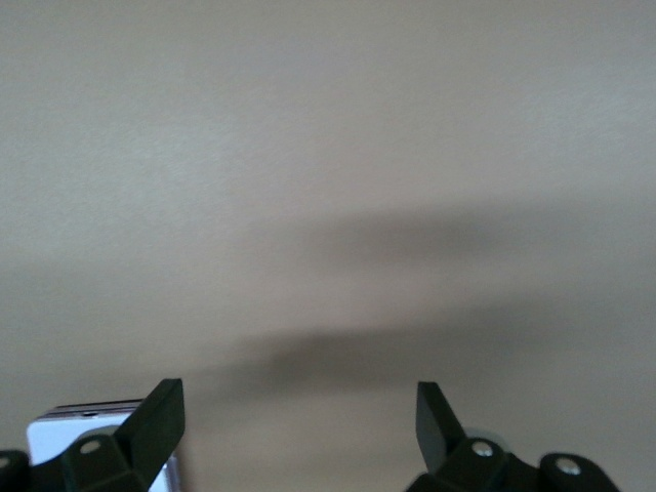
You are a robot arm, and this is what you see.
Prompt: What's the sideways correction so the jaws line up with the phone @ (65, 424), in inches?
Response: 5.2 inches left

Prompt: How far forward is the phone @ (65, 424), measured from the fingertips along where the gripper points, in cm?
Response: 4.6 centimeters

